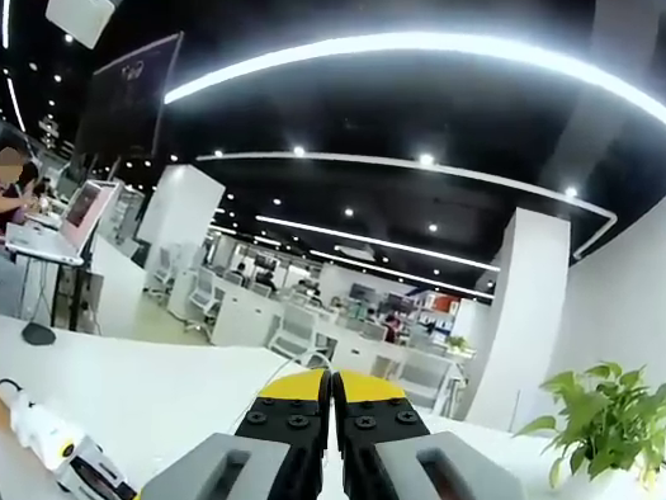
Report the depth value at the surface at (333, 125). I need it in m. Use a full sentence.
The surface at (333, 125) appears at a camera distance of 2.78 meters.
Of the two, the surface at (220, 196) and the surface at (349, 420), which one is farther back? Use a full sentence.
Comparing how far the surface at (220, 196) and the surface at (349, 420) are from the camera, the farther is the surface at (220, 196).
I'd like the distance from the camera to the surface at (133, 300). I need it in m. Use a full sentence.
The surface at (133, 300) lies at roughly 1.84 meters from the camera.
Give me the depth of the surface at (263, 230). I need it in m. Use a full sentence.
Seen from the camera, the surface at (263, 230) lies at a depth of 4.75 meters.
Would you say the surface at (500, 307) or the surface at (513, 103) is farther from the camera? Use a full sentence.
Out of the surface at (500, 307) and the surface at (513, 103), the one further from the camera is the surface at (500, 307).
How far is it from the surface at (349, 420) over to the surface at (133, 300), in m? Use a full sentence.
The direct distance between the surface at (349, 420) and the surface at (133, 300) works out to 2.51 meters.
